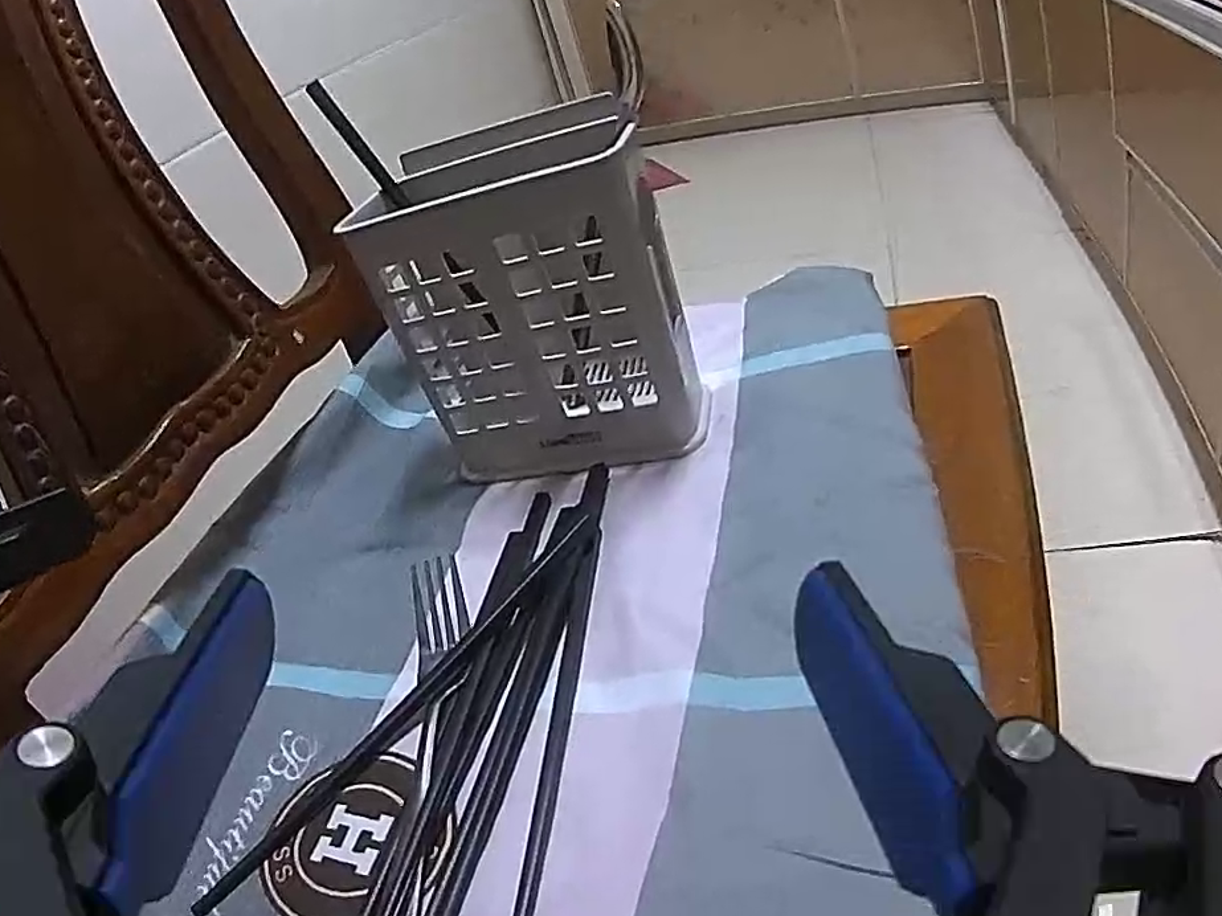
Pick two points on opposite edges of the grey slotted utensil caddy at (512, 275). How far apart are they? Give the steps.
Real size ≈ 18.2 cm
Edges: (475, 132), (563, 471)
Size in pixels = √((563 − 475)² + (471 − 132)²) = 350 px
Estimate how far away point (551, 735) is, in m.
0.273
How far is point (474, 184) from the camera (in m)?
0.421
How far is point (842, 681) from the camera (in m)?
0.098
